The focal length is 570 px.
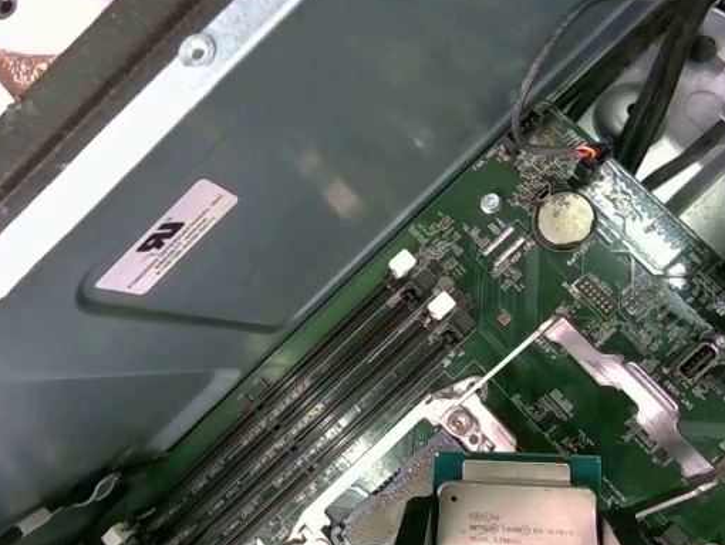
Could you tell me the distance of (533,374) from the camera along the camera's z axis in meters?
0.200

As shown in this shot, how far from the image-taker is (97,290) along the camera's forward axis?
0.111m

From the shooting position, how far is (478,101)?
0.180 metres

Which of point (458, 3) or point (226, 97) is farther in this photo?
point (458, 3)

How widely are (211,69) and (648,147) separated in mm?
195

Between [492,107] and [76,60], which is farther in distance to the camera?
[492,107]

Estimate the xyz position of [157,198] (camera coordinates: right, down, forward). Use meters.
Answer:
(-0.036, -0.013, 0.101)

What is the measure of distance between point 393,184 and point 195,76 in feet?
0.374

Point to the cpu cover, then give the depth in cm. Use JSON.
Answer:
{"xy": [648, 404], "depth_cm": 14.2}

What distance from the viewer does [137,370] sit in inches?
6.05

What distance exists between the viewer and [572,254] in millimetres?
203

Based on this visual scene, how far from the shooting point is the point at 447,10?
0.401 ft

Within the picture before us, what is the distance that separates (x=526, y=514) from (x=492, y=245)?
102mm

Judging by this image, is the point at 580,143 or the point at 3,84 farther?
the point at 3,84

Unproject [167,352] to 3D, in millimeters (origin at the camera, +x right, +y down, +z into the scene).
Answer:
(-54, 22, 159)

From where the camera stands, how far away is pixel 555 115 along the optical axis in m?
0.213

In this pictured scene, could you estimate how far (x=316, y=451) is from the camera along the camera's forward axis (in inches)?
8.34

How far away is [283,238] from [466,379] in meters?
0.091
